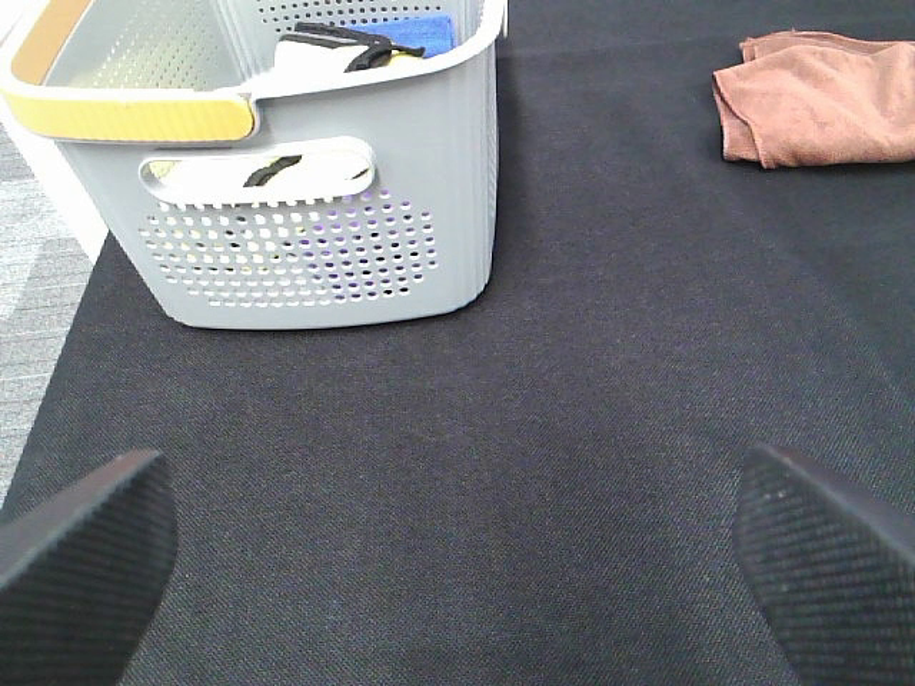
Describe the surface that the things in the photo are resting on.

They are resting on a flat surface covered with dark, woven-looking fabric.

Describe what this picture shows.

A light grey perforated basket with a yellow handle grip holds several items, including something blue, while a folded orange-pink cloth lies at the upper right and two dark gripper fingers show at the lower edges.

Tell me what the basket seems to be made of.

The basket seems to be made of plastic.

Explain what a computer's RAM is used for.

RAM temporarily holds the data and programs that a computer is actively using so they can be accessed quickly.

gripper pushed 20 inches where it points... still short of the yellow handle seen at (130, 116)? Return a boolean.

False

